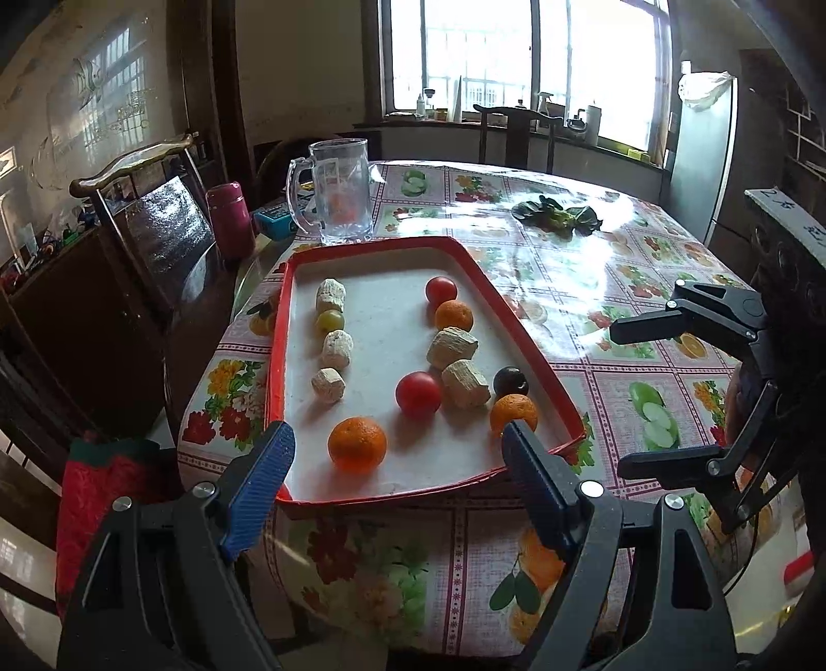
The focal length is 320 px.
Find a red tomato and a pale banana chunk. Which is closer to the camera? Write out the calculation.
Red tomato: pixel (417, 390), depth ~ 21.5 cm
Pale banana chunk: pixel (451, 346), depth ~ 24.2 cm
Comparison: 21.5 < 24.2
Closer to the camera: red tomato
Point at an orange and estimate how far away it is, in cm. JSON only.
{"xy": [356, 443], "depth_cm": 18.0}
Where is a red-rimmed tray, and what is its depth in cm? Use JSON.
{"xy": [445, 452], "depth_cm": 20.7}
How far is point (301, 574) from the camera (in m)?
0.153
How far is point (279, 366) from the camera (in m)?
0.241
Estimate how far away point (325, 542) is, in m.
0.164
